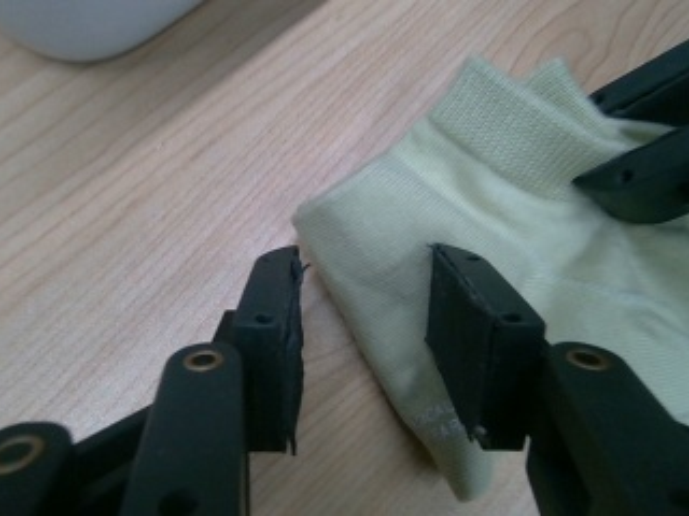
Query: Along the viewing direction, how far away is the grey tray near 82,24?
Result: 0.118 metres.
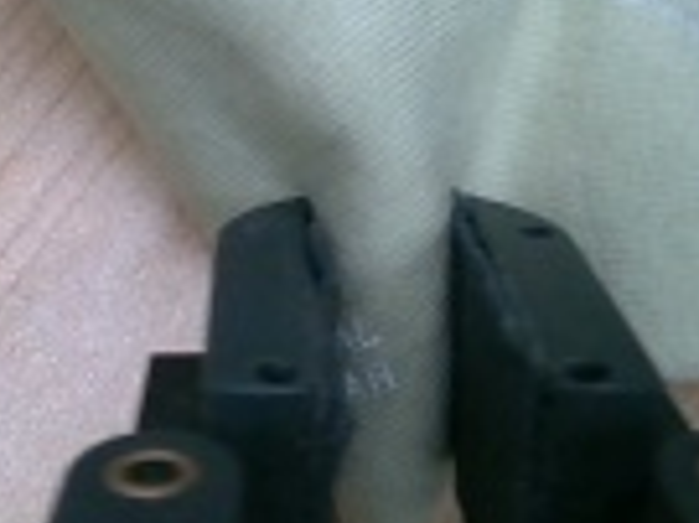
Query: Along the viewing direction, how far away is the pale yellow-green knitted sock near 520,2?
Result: 0.098 metres.
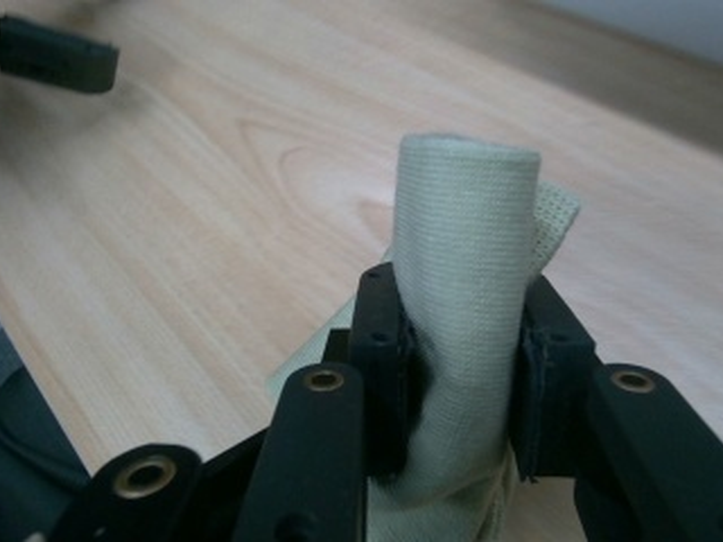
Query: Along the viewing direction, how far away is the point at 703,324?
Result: 0.116 metres.
